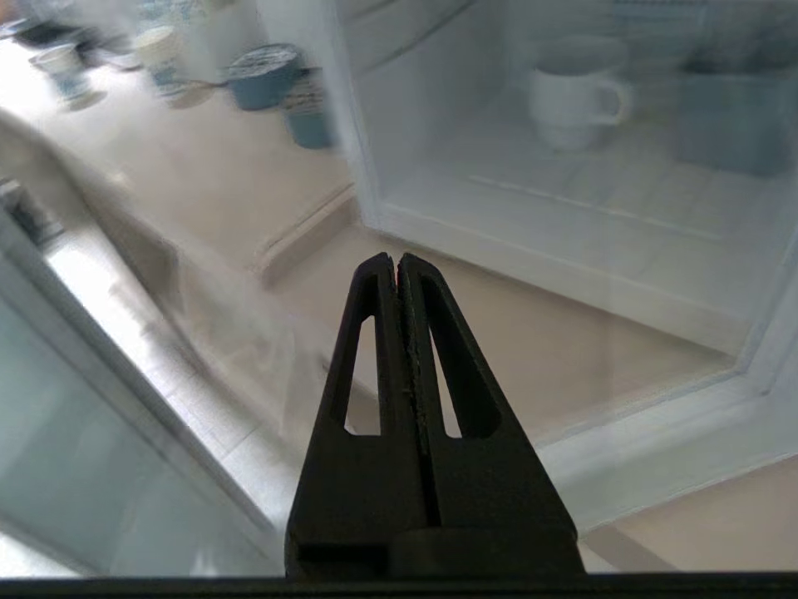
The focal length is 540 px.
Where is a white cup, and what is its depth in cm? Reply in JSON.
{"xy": [579, 94], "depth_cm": 42.8}
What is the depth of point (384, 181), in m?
0.496
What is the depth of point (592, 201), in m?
0.419
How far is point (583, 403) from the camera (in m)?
0.368
